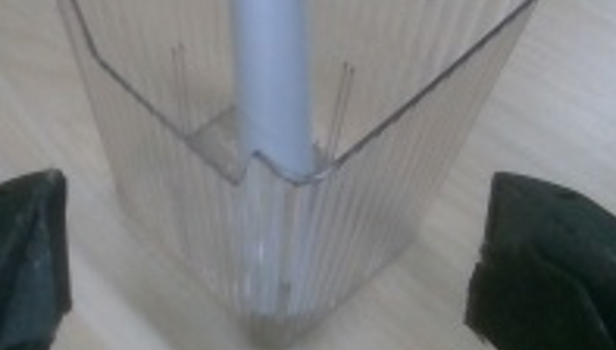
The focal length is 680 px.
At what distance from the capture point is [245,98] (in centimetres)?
20.5

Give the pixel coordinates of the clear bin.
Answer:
(370,189)

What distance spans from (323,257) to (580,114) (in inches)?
7.00

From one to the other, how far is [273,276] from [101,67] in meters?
0.079

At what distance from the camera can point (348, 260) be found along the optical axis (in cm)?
21.3

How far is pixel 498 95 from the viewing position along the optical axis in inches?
12.69

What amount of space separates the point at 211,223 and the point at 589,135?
0.188 metres

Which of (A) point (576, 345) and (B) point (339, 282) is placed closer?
(A) point (576, 345)

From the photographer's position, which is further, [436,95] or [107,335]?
[107,335]

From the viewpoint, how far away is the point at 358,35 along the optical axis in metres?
0.241

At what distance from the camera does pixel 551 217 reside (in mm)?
88

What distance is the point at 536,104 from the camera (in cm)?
32.1

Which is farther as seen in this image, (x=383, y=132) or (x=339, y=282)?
(x=339, y=282)

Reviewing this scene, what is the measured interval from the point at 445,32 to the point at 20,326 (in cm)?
16.9

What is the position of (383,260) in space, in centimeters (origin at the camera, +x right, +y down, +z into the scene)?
(2.6, 3.1, 25.1)

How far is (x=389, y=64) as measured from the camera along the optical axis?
238mm

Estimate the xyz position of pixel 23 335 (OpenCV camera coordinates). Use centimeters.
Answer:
(-3.3, 1.9, 7.5)

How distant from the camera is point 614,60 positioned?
0.343 metres
